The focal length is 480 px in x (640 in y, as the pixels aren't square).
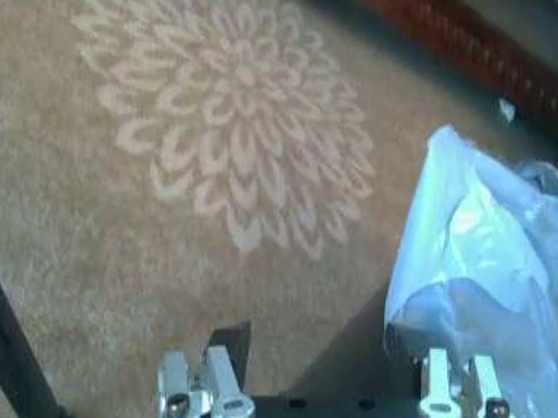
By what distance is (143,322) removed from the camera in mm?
432

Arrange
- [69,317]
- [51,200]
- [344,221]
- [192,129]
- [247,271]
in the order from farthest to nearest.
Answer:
1. [344,221]
2. [192,129]
3. [247,271]
4. [51,200]
5. [69,317]

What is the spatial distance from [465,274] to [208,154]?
38.6cm

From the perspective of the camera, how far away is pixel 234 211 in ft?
1.783

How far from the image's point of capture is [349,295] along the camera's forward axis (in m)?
0.576

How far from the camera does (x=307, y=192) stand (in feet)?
2.040

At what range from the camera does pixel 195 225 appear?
506 mm

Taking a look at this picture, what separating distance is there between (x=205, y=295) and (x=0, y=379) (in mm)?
222

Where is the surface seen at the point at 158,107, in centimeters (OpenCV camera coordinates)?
(-14.0, -9.0, 56.0)

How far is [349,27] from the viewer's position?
2.893 ft

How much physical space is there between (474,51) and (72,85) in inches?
26.31

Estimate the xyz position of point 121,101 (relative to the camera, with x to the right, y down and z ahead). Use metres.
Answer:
(-0.175, -0.091, 0.536)

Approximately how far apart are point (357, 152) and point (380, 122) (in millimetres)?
100

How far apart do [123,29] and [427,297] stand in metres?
0.495

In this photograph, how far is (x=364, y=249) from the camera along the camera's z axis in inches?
24.81

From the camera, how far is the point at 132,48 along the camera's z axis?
0.585 m

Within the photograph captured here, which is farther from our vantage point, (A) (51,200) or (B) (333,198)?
(B) (333,198)

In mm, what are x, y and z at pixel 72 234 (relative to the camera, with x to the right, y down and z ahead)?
(-185, 17, 434)

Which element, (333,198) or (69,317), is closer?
(69,317)

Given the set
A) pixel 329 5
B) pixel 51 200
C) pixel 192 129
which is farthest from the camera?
pixel 329 5

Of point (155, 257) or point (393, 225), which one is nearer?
point (155, 257)

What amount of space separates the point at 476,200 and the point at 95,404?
0.304 meters

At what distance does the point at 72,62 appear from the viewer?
52.8cm
